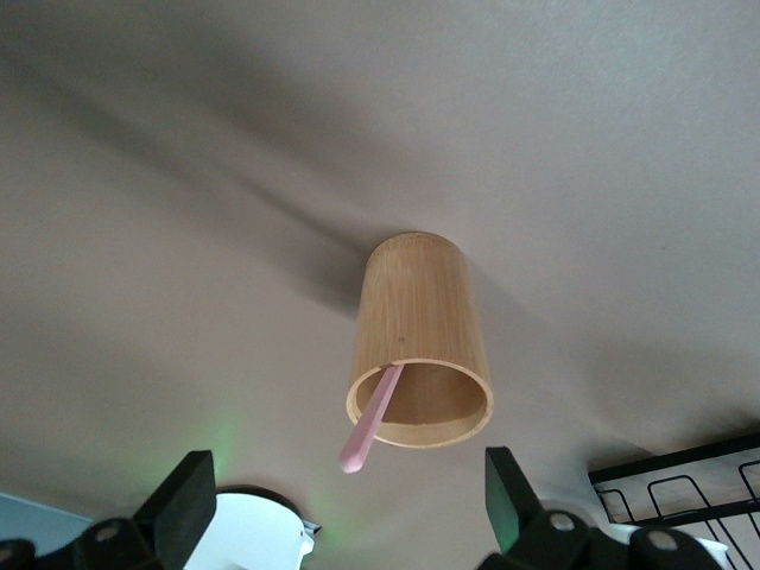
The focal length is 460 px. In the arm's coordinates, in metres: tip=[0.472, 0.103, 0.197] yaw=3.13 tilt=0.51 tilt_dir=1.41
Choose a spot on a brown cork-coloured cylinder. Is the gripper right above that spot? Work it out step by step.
Brown cork-coloured cylinder: pixel (418, 311)
Going straight down, the gripper lands at: (352, 454)
Error right in the picture ~ 0.024 m
Error up in the picture ~ -0.021 m (measured parallel to the ground, though from here the point appears above the landing spot)
Picture right, in the arm's axes = (cos(yaw), sin(yaw)) = (cos(3.13), sin(3.13)) = (-1.000, 0.012)
Picture up, in the arm's axes = (-sin(yaw), cos(yaw)) = (-0.012, -1.000)
Move = error right * picture right + error up * picture up = 0.024 * (-1.000, 0.012) + (-0.021) * (-0.012, -1.000) = (-0.024, 0.021) m
Goal = tip + move = (0.472, 0.103) + (-0.024, 0.021) = (0.448, 0.124) m
Distance to move = sqrt((-0.024)**2 + 0.021**2) = 0.032 m
Lined up (within 0.02 m)? 0.032 >= 0.02, so no
